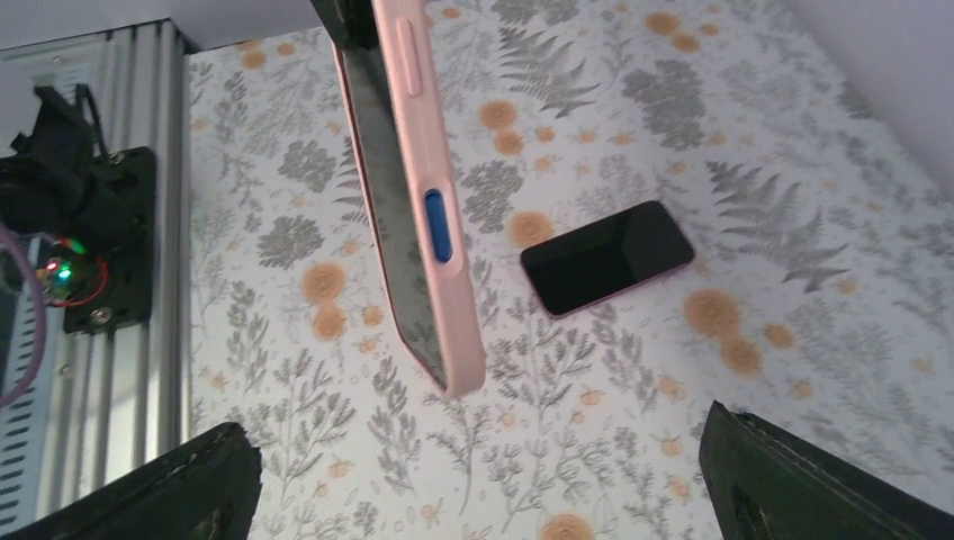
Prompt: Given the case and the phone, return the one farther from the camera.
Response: phone

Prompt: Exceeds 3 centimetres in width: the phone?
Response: Yes.

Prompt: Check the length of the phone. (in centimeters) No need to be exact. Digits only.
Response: 15

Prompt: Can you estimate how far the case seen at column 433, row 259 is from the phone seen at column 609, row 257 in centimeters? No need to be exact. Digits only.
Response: 34

